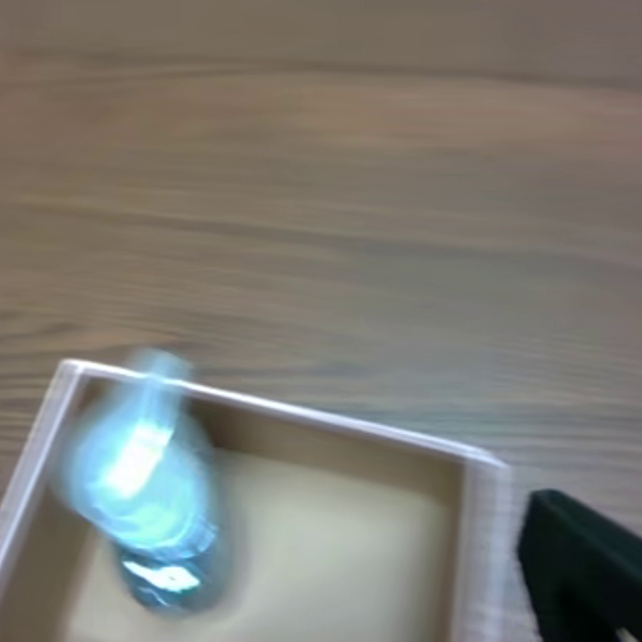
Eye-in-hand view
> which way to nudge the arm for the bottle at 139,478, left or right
Left
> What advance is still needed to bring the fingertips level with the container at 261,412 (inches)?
6.2 in
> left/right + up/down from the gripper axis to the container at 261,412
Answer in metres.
Right 0.010 m, down 0.087 m
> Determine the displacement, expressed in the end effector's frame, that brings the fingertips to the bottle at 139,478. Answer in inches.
Left 1.2 in, down 2.4 in, forward 3.2 in
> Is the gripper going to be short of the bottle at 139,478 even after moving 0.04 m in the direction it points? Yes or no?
Yes
